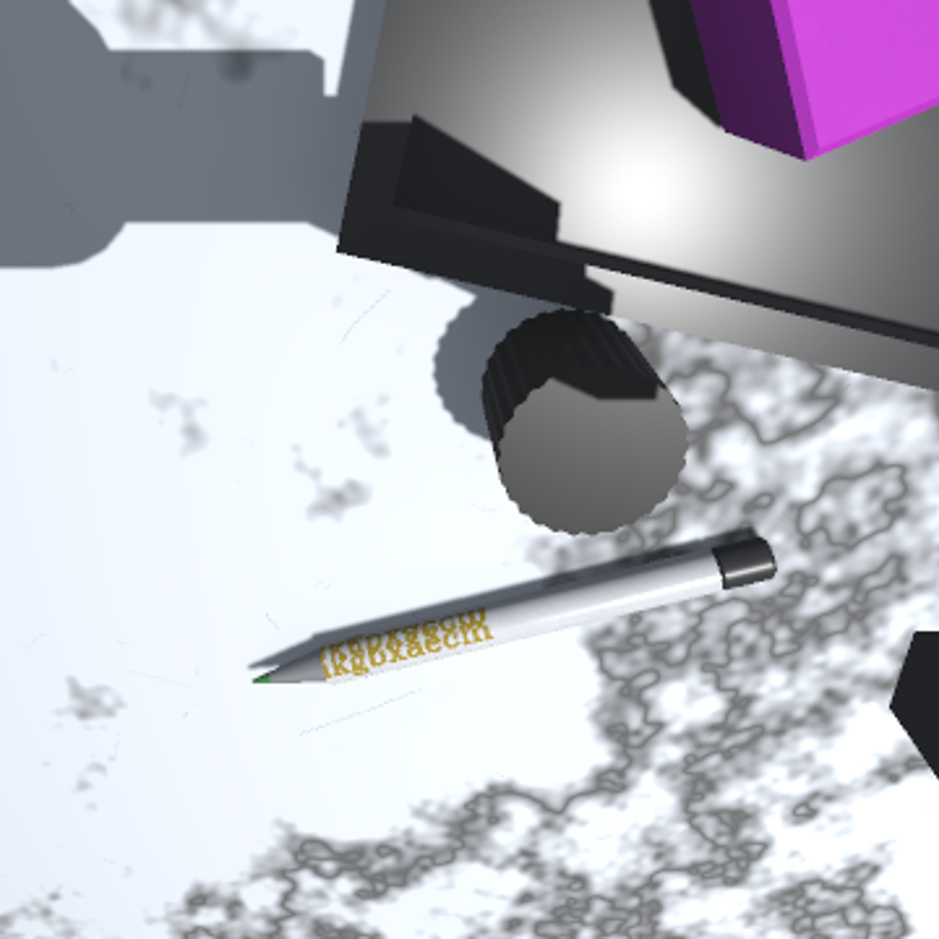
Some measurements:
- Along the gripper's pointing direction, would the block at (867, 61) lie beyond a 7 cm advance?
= no
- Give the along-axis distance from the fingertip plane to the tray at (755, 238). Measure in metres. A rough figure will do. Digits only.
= 0.09
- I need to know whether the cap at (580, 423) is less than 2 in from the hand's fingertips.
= no
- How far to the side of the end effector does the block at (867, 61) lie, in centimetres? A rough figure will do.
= right by 6
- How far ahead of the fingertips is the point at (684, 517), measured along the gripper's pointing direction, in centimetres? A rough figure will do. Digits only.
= 9
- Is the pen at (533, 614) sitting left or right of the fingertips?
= right
